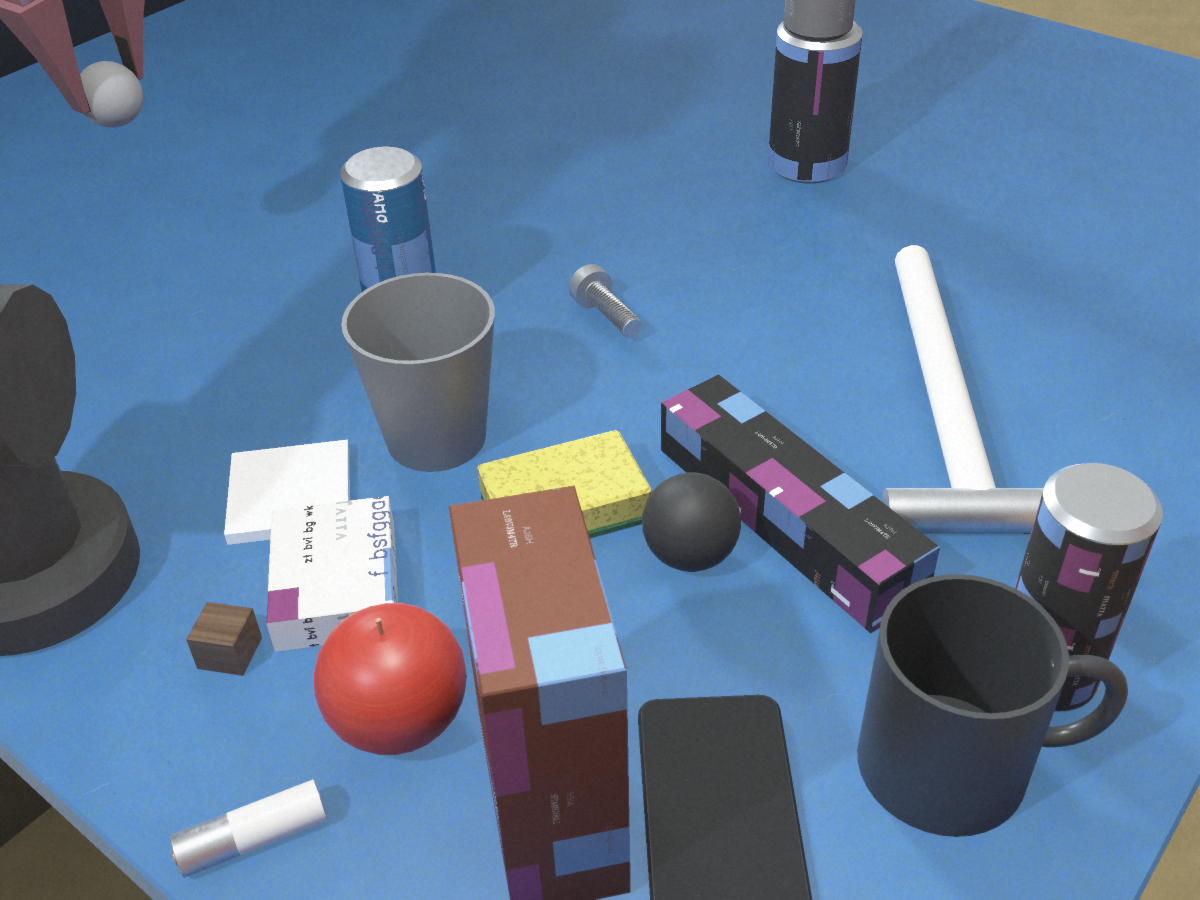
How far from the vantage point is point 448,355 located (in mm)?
743

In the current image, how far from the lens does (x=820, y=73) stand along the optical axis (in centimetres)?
99.2

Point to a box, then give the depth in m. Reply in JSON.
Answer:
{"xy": [547, 694], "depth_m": 0.486}

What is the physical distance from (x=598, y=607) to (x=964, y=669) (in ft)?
0.791

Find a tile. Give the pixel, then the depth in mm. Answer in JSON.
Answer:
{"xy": [283, 485], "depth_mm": 796}

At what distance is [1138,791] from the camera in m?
0.632

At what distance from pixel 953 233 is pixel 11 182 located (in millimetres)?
785

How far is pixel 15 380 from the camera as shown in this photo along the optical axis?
0.629 metres

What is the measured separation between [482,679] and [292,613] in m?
0.245

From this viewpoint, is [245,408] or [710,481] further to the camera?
[245,408]

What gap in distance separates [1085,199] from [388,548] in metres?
0.647

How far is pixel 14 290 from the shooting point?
630 mm

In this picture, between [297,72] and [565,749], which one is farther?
[297,72]

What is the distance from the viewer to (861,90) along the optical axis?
1180 mm

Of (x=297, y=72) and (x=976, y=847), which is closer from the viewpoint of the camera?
(x=976, y=847)

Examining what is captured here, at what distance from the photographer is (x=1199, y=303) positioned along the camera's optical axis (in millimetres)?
926

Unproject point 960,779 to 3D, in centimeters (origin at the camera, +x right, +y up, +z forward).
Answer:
(16.4, -15.0, 58.4)

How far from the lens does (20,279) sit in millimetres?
986

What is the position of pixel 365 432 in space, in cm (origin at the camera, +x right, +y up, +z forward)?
(-15.4, 1.2, 84.4)
